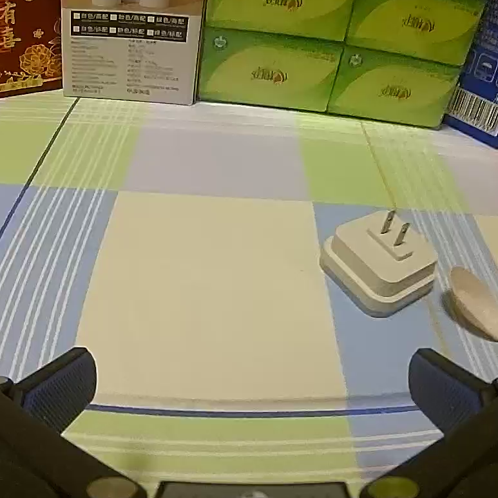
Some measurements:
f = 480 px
**Question:** What's the actual width across the white plug adapter at x=383, y=263 (m)? Roughly is fine. Answer in a sentence.
**Answer:** I'd estimate 0.07 m.

**Question:** What depth would a depth sensor at the camera report for the spoon at x=475, y=301 (m)? Roughly is fine. Answer in a sentence.
**Answer:** It's 0.29 m away.

**Question:** So how far is the spoon at x=475, y=301 from the white plug adapter at x=383, y=263 (m)? Roughly is fine. Tell me briefly.
**Answer:** Around 0.07 m.

